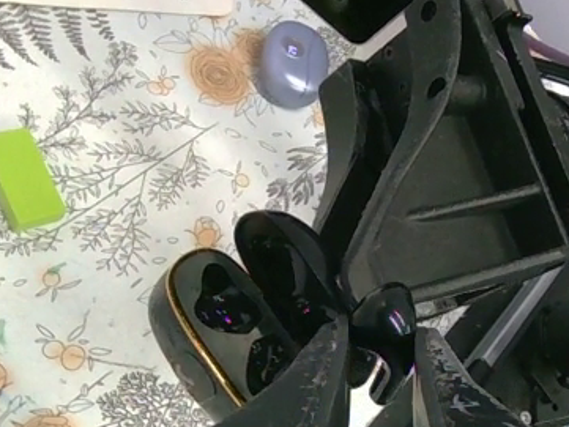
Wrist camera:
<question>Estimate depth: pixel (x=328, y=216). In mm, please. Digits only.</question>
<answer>211</answer>
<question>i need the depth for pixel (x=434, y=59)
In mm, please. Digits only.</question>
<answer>213</answer>
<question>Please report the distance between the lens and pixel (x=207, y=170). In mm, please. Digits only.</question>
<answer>432</answer>
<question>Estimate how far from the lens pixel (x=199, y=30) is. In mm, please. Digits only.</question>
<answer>476</answer>
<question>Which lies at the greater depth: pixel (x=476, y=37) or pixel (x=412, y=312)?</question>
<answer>pixel (x=476, y=37)</answer>
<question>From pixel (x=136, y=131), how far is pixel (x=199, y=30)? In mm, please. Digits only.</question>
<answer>97</answer>
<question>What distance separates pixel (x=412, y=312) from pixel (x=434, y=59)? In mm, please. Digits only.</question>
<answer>103</answer>
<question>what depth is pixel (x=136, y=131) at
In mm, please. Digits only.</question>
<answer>422</answer>
